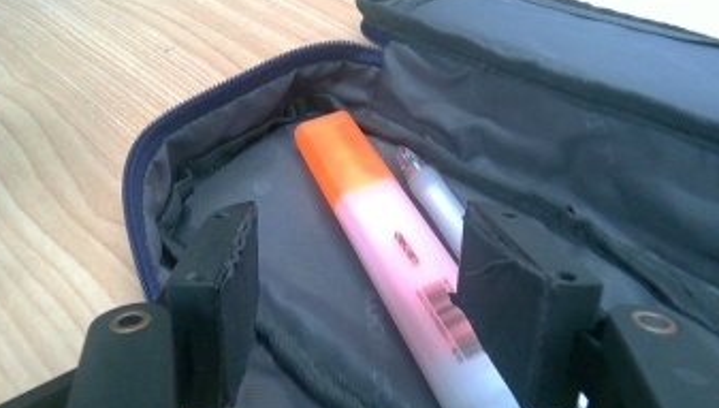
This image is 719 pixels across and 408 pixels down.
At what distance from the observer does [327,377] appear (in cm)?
12.9

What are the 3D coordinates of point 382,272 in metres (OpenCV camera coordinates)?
(0.007, 0.021, 0.145)

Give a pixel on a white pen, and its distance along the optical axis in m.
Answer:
[436, 204], 0.163 m

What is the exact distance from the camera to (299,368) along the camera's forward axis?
12.8 centimetres

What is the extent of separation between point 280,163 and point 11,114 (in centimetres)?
16.4

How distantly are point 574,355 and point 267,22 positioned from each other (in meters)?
0.247

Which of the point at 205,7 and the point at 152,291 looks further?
the point at 205,7

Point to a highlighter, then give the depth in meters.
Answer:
[393, 255], 0.145 meters

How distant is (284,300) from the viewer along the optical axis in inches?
5.78

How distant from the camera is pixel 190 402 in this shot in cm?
7.2

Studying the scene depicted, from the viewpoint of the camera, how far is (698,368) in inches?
2.38

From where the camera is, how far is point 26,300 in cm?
16.5

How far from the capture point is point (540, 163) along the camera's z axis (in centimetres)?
17.1

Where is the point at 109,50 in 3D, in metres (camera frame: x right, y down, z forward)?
(-0.146, -0.090, 0.261)

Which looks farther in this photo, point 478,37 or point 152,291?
point 478,37

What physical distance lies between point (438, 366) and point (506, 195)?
7.1 centimetres

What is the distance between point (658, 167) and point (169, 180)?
15.9cm

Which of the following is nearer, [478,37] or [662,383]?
[662,383]

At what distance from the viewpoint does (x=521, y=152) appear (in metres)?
0.174
